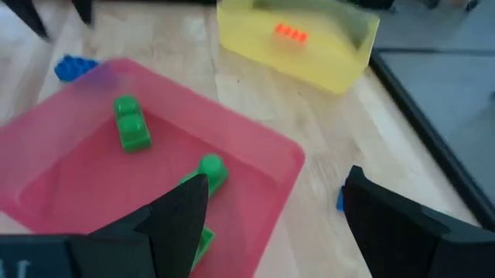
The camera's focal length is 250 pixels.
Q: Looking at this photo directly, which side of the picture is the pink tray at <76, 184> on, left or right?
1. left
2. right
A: 1. left
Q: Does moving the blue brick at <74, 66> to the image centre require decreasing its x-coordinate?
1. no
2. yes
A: 1. no
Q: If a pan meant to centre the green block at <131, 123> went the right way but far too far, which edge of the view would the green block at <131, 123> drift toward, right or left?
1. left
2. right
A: 2. right
